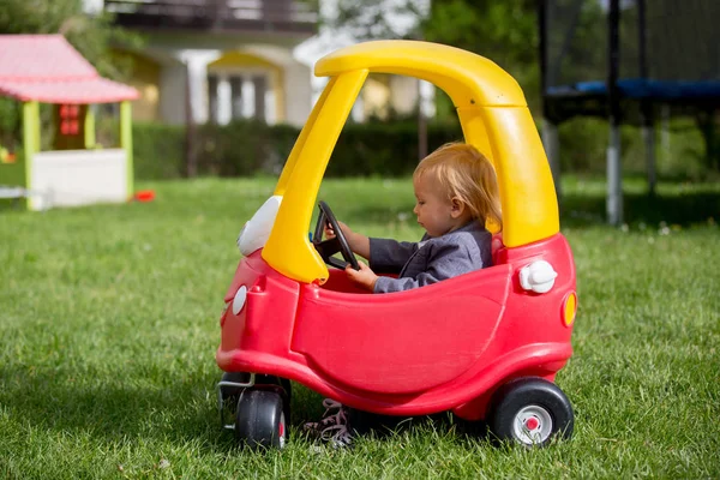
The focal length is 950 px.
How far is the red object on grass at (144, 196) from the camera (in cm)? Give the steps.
Opposite edges: (133, 197), (155, 195)
Actual size ≈ 26.8 cm
Size in pixels = √((155 − 133)² + (197 − 195)²) = 22 px
Depth = focal length × actual size ÷ size in pixels = 950 × 26.8 ÷ 22 = 1157.3 cm
